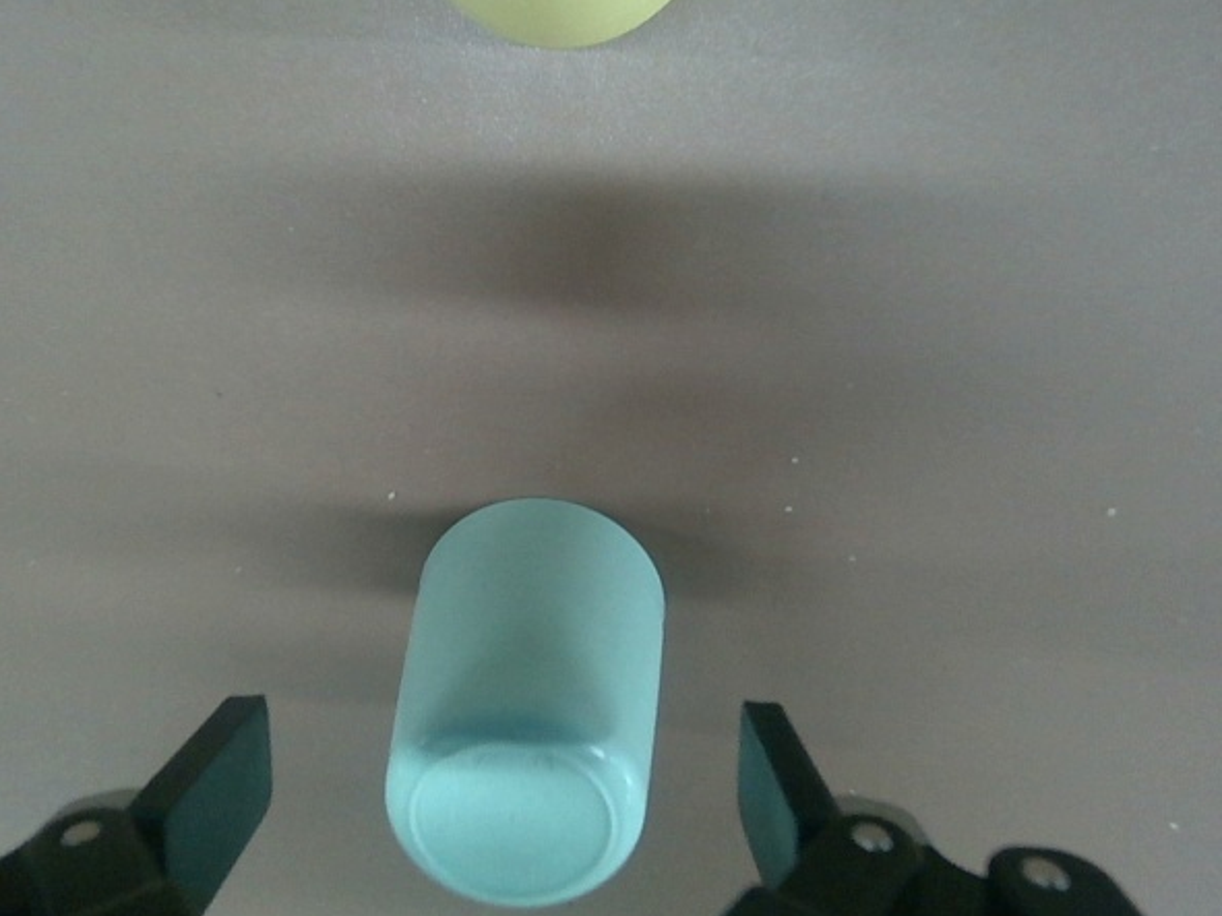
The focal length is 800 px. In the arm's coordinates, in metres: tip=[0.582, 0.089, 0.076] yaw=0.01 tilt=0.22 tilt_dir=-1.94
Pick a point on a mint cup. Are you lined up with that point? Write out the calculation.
Mint cup: pixel (526, 714)
Where the gripper would land: (512, 720)
Error right in the picture ≈ 0.002 m
Error up in the picture ≈ 0.002 m
Picture right, in the arm's axes = (cos(yaw), sin(yaw)) = (cos(0.01), sin(0.01)) = (1.000, 0.010)
Picture up, in the arm's axes = (-sin(yaw), cos(yaw)) = (-0.010, 1.000)
Move = error right * picture right + error up * picture up = 0.002 * (1.000, 0.010) + 0.002 * (-0.010, 1.000) = (0.002, 0.002) m
New position = tip + move = (0.582, 0.089) + (0.002, 0.002) = (0.584, 0.091) m
Distance to move = sqrt(0.002^2 + 0.002^2) = 0.003 m
Lined up (within 0.02 m)? 0.003 < 0.02, so yes
